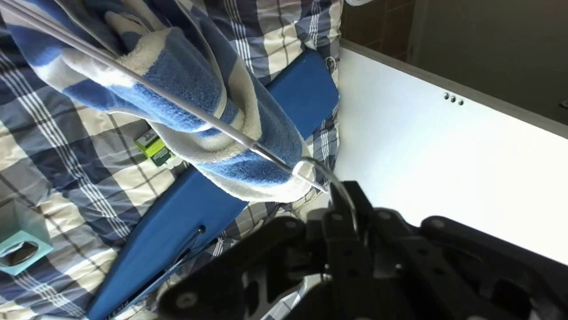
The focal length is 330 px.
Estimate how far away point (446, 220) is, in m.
0.120
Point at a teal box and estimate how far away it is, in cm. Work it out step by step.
Position in the image: (24, 234)
Edges: (26, 206), (26, 268)
Apparent size = 268 - 206 = 62 px
True size: about 16.4 cm
Distance from the camera = focal length * true size / apparent size = 330 * 16.4 / 62 = 87.3 cm
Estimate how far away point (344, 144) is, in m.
1.700
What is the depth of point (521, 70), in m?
1.670
